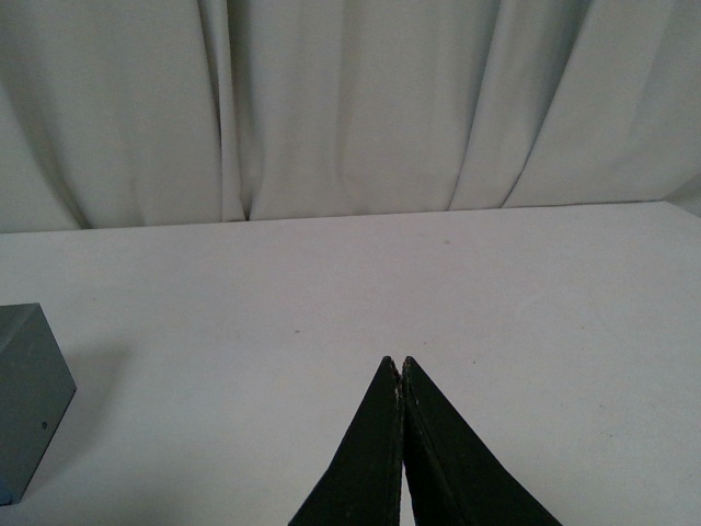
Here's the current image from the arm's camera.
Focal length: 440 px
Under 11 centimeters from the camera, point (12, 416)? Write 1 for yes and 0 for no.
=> 0
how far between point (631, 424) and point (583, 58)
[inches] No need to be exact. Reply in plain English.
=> Measured in 3D, the distance from point (631, 424) to point (583, 58) is 16 inches.
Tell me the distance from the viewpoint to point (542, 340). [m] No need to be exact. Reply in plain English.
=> The estimated depth of point (542, 340) from the camera is 0.39 meters.
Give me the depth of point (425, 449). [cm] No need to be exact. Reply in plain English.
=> Measured from the camera, point (425, 449) is 7 centimeters away.
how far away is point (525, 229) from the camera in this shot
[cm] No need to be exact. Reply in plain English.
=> Along the camera's viewing axis, point (525, 229) is 58 centimeters out.
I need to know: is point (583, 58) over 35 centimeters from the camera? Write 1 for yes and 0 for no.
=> 1
